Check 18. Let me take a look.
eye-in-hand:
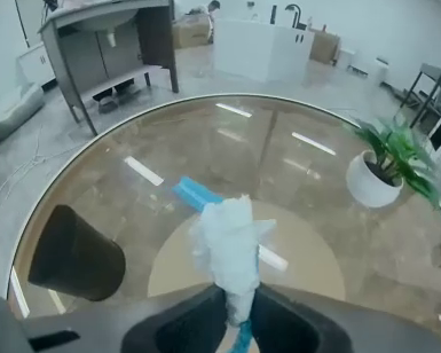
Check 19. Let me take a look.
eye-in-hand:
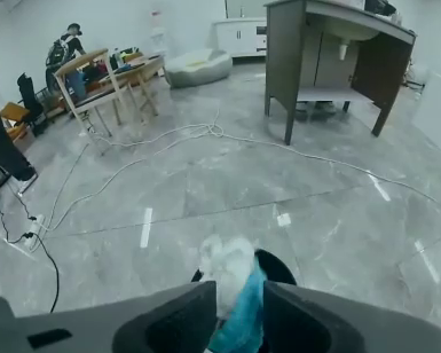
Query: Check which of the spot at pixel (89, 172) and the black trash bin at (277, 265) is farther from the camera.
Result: spot at pixel (89, 172)
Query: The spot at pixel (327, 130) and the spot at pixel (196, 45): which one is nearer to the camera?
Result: spot at pixel (327, 130)
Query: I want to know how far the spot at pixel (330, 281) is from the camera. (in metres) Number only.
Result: 0.43
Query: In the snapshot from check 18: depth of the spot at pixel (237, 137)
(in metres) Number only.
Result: 0.36
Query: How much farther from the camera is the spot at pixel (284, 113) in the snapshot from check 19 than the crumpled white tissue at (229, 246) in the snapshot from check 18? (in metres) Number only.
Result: 1.17
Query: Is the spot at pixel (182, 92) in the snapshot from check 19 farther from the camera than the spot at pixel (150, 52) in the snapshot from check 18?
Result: Yes.
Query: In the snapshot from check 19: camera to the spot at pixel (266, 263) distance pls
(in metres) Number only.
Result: 0.31
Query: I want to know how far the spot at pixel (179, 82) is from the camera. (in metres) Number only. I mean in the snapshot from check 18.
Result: 1.59
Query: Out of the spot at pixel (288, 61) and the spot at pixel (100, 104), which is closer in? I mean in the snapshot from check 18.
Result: spot at pixel (100, 104)
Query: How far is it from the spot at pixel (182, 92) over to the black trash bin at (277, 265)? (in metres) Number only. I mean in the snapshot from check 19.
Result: 2.13
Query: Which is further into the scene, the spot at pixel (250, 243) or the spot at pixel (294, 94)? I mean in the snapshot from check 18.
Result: spot at pixel (294, 94)
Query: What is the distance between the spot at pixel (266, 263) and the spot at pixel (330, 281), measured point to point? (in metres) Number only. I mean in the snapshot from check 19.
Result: 0.33
